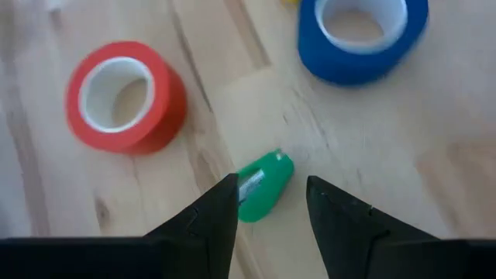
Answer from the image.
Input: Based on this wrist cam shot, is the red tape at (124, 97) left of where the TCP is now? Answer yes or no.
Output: Yes
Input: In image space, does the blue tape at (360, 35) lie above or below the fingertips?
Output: In the photo, the blue tape at (360, 35) is above the fingertips.
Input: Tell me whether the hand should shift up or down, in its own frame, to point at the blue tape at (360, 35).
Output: The gripper should go up.
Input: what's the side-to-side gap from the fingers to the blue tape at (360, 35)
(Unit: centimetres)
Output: It comes to 5.4 cm right.
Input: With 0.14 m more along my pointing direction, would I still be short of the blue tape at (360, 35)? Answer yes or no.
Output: No
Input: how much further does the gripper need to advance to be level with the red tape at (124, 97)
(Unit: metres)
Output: About 0.065 m along the axis.
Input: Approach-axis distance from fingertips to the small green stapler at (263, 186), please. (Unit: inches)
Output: About 0.3 in along the axis.
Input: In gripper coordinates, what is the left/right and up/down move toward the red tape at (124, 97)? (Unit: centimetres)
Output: Go 9.2 cm left and 2.8 cm up.
